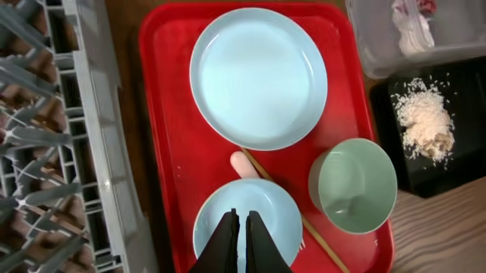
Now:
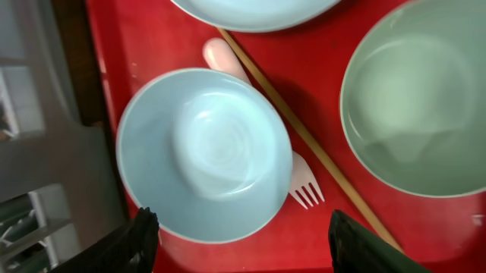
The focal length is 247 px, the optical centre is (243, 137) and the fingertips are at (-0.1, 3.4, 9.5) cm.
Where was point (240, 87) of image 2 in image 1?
[261, 183]
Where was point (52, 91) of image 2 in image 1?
[133, 195]
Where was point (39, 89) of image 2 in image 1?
[130, 195]
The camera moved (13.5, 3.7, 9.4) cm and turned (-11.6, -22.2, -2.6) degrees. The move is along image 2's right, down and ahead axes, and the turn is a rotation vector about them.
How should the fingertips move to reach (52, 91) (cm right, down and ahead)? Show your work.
Match in image 1: (133, 195)
Lens distortion: small
With the camera's turn undone = (133, 195) rotated by (11.6, 22.2, 2.6) degrees = (236, 138)
Parallax in x = 236 - 52 = 184 px
Pixels from centre = 236 - 243 = -7 px
Depth = (focal length · move right - pixels from centre · move ahead) / parallax = (247 · 13.5 - (-7) · 9.4) / 184 = (3334.5 - (-65.8)) / 184 = 3400.3 / 184 = 18.5 cm
Right of the camera ≈ -14.5 cm
Down from the camera ≈ -3.5 cm
From the fingertips = (right, down, depth) - fingertips = (-14.5, -3.5, 18.5) - (-0.1, 3.4, 9.5) = (-14.4, -6.9, 9.0) cm
If I closed now, would that point be between the fingertips? no
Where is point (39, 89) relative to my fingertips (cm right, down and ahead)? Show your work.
Match in image 1: (130, 195)
Lens distortion: small
With the camera's turn undone = (130, 195) rotated by (11.6, 22.2, 2.6) degrees = (233, 138)
Parallax in x = 233 - 39 = 194 px
Pixels from centre = 233 - 243 = -10 px
Depth = (focal length · move right - pixels from centre · move ahead) / parallax = (247 · 13.5 - (-10) · 9.4) / 194 = (3334.5 - (-94)) / 194 = 3428.5 / 194 = 17.7 cm
Right of the camera ≈ -14.9 cm
Down from the camera ≈ -3.5 cm
From the fingertips = (right, down, depth) - fingertips = (-14.9, -3.5, 17.7) - (-0.1, 3.4, 9.5) = (-14.8, -6.9, 8.2) cm
If I closed now, would that point be between the fingertips? no
